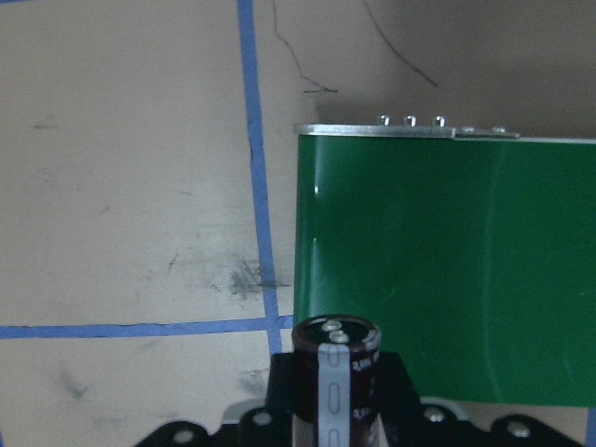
Operator: At which pixel can you see the capacitor, and how far away, in metres?
Robot: <335, 377>, 0.13 m
